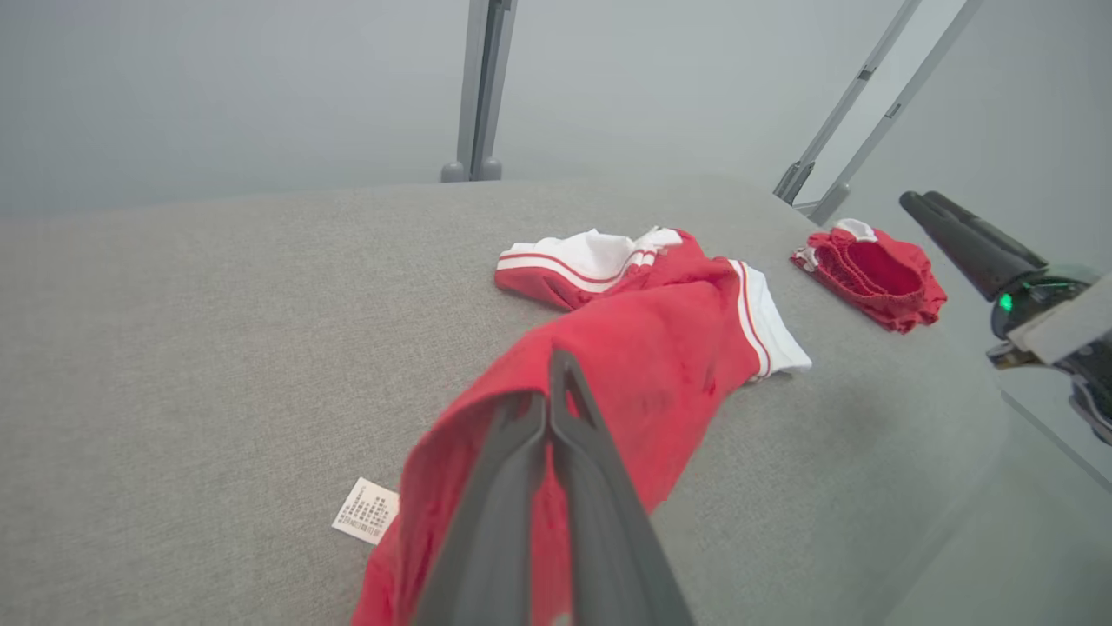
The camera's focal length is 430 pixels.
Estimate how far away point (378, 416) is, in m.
0.245
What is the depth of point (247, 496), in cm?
20.3
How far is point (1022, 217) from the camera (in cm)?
81.7
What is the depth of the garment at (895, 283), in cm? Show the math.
Real size ≈ 14.4 cm
Opposite edges: (821, 232), (938, 312)
Size in the image = √((938 − 821)² + (312 − 232)²) = 142 px
Distance from the camera = focal length × real size / size in the image = 430 × 14.4 / 142 = 43.6 cm
